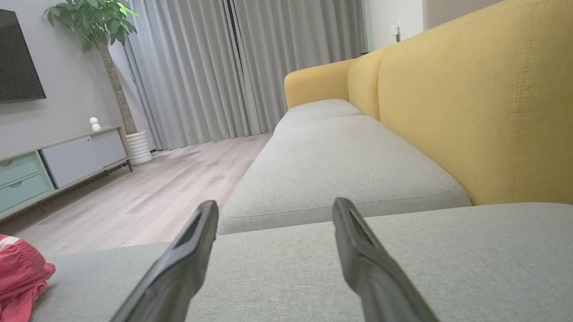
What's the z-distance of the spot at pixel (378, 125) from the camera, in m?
Around 1.223 metres.
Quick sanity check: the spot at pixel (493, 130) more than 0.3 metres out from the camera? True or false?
True.
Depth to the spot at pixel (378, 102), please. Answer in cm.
Around 158.7 centimetres.
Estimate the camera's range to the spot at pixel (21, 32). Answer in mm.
Around 2270 millimetres.
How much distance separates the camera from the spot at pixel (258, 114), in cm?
Around 376.2 centimetres.
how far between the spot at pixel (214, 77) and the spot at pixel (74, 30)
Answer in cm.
Around 152.0 centimetres.
